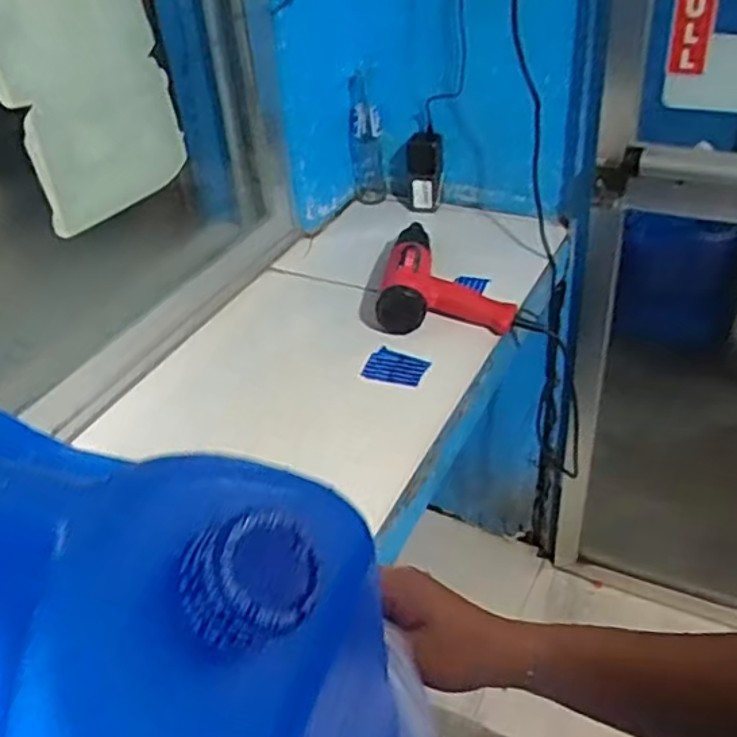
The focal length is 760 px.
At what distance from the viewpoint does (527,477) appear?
5.240ft

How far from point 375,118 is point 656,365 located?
117.8cm

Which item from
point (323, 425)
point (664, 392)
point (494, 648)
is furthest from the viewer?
point (664, 392)

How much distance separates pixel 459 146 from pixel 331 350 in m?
0.45

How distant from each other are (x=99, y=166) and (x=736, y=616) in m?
1.42

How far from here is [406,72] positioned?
1.18 m

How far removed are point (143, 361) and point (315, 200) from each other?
1.436ft

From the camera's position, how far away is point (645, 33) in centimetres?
134.7

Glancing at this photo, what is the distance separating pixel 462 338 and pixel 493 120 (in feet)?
1.27

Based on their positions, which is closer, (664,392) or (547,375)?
(547,375)

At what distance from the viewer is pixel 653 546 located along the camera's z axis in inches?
70.87

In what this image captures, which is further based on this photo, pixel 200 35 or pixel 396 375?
pixel 200 35

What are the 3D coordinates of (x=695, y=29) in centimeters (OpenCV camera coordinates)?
(41.7, -43.3, 96.6)

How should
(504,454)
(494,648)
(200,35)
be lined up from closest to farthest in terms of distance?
(494,648)
(200,35)
(504,454)

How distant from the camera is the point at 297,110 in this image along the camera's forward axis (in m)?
1.21

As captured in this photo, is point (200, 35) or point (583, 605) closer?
point (200, 35)

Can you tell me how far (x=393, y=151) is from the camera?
1.31m

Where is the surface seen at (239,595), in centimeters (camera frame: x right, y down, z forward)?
(-3.7, 6.5, 21.7)

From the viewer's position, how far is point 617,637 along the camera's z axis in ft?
1.53

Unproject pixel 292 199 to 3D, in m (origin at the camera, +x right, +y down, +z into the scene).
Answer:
(-0.128, -0.284, 1.267)

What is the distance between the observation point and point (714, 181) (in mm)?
953

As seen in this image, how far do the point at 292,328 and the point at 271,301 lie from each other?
71mm

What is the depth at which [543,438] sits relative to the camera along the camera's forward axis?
148.7cm
